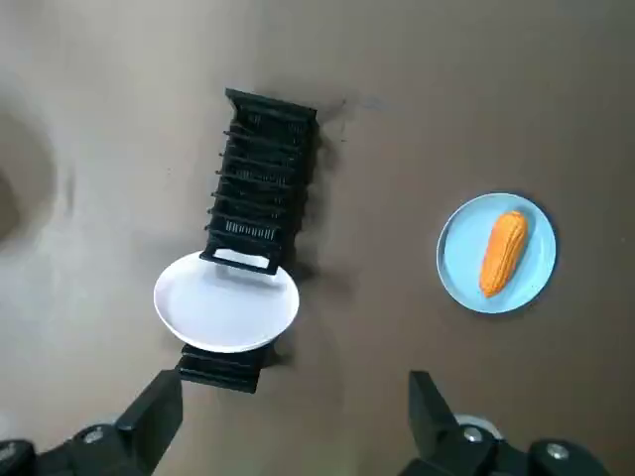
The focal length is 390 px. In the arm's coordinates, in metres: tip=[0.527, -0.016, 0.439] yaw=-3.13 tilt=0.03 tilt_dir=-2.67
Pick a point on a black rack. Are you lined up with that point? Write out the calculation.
Black rack: at (265, 173)
Going straight down, the gripper lands at: (307, 245)
Gap right in the image ~ -0.058 m
Gap up in the image ~ 0.109 m
Image right, in the arm's axes = (cos(yaw), sin(yaw)) = (cos(-3.13), sin(-3.13)) = (-1.000, -0.012)
Image up, in the arm's axes = (-sin(yaw), cos(yaw)) = (0.012, -1.000)
Move = gap right * image right + gap up * image up = -0.058 * (-1.000, -0.012) + 0.109 * (0.012, -1.000) = (0.059, -0.108) m
New position = tip + move = (0.527, -0.016) + (0.059, -0.108) = (0.586, -0.124) m
Distance to move = sqrt(0.059**2 + (-0.108)**2) = 0.123 m
Lined up (within 0.02 m)? 0.123 >= 0.02, so no
